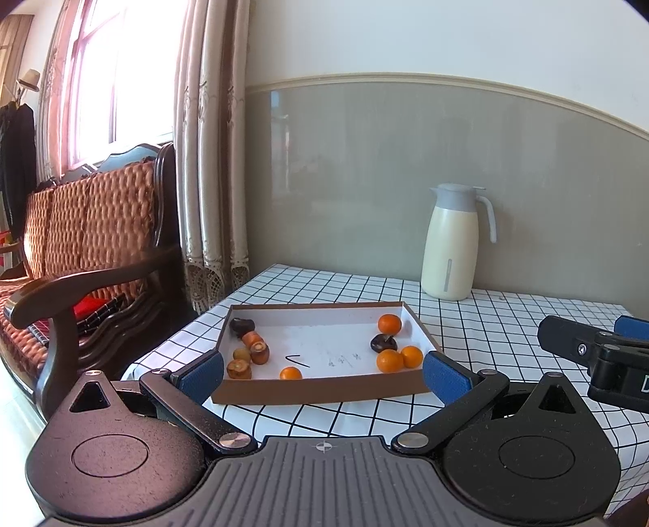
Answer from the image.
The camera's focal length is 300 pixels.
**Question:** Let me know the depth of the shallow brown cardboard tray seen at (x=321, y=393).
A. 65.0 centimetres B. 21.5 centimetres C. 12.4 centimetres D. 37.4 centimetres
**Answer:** D. 37.4 centimetres

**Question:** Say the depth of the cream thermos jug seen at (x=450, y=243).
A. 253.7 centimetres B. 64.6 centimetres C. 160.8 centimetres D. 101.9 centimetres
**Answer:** B. 64.6 centimetres

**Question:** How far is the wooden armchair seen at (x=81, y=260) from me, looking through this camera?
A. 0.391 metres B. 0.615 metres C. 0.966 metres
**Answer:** C. 0.966 metres

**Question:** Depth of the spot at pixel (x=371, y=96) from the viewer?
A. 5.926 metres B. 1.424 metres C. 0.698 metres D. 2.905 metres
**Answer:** C. 0.698 metres

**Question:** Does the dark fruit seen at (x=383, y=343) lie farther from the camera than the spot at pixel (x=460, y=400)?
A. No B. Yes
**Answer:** B. Yes

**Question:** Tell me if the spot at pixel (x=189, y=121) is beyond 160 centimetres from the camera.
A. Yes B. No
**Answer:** B. No

